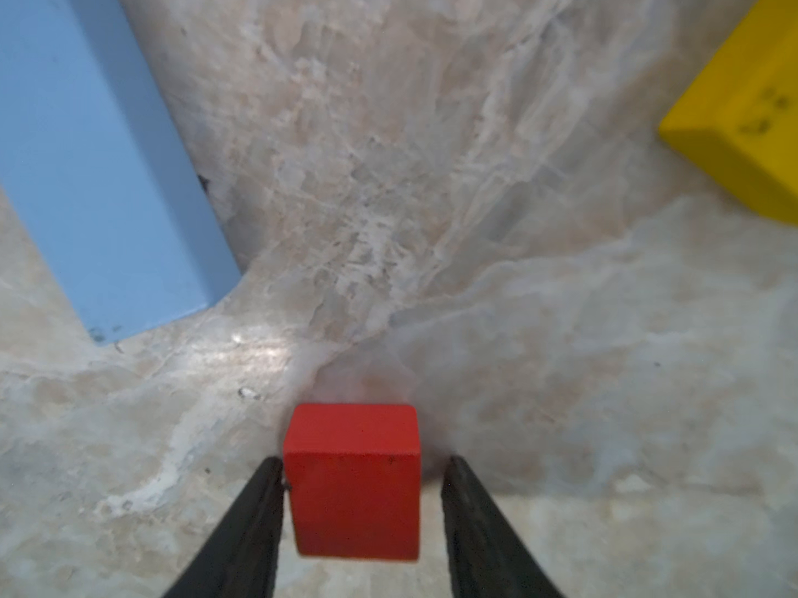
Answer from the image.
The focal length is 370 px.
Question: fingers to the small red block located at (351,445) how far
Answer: about 0.021 meters

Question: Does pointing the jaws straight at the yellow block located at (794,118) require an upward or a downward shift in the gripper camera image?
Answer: up

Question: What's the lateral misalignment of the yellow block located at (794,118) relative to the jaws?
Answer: right by 0.064 meters

